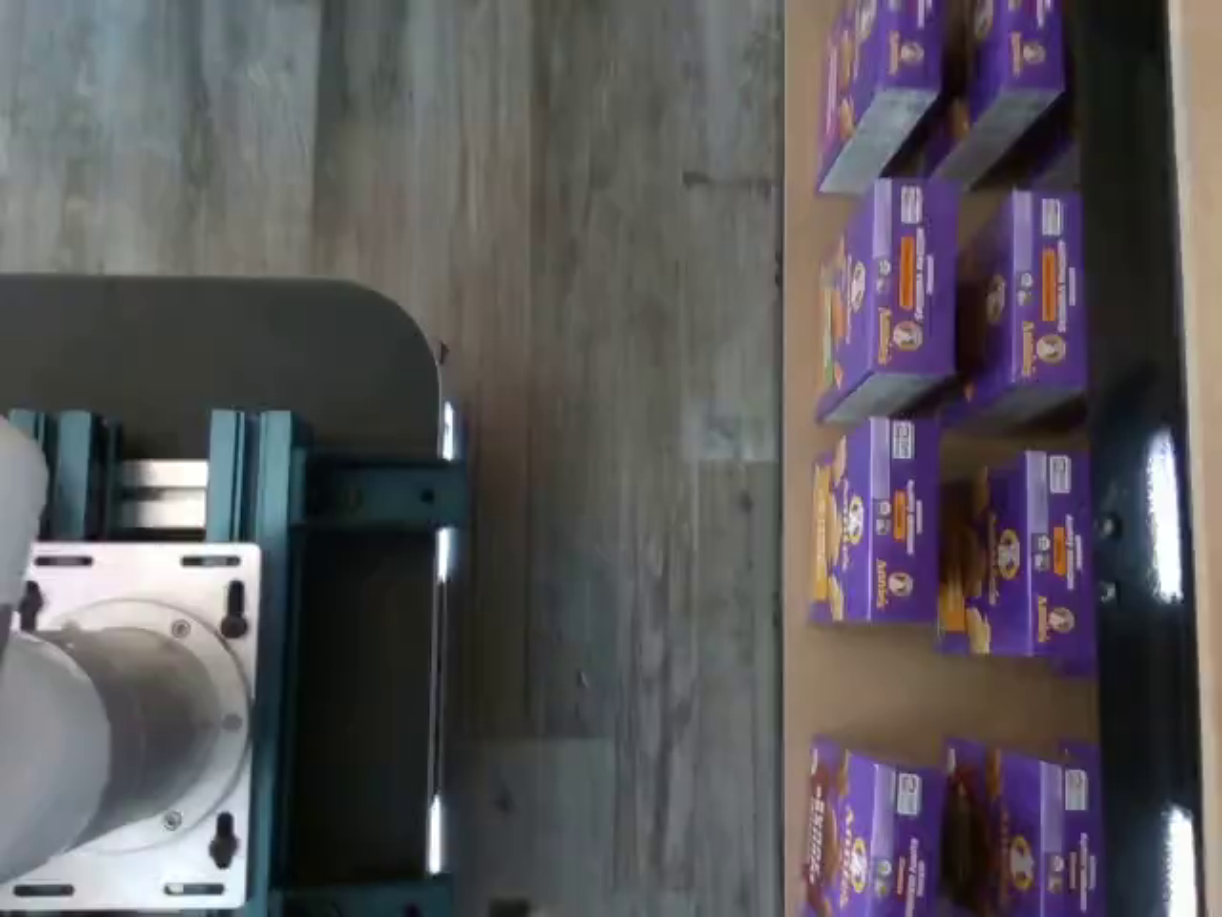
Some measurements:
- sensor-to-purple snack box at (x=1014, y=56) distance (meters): 0.810
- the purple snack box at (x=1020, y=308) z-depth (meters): 0.780
